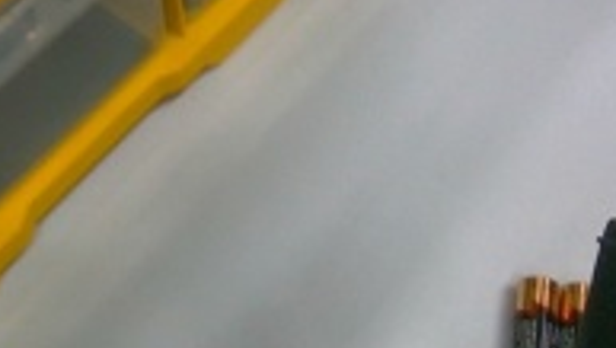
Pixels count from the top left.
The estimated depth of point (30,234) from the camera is 10.3 in.
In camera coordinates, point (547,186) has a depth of 11.7 in.
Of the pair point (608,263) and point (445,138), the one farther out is point (445,138).
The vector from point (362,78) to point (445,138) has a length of 1.8 in.
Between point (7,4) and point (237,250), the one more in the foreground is point (7,4).
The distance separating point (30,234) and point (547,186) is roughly 8.2 in.
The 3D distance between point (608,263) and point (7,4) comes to 6.7 in.
